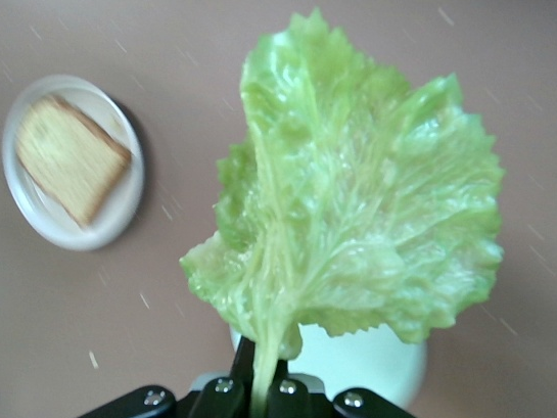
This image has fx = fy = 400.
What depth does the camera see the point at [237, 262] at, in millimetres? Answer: roughly 137 mm
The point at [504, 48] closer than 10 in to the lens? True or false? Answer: false
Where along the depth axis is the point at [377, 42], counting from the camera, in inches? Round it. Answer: roughly 15 in
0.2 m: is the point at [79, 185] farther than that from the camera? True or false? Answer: true
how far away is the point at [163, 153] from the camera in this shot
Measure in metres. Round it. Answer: roughly 0.47 m
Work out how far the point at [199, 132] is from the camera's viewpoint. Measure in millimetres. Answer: roughly 455 mm
